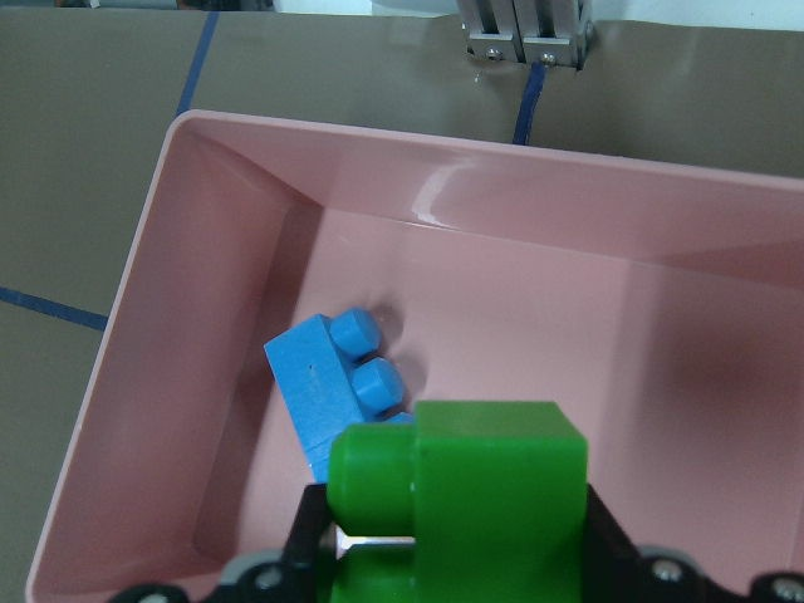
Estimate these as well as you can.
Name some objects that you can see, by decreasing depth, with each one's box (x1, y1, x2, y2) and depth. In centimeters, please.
1. blue toy block: [265, 308, 405, 482]; 30.8 cm
2. pink plastic bin: [28, 112, 804, 603]; 29.3 cm

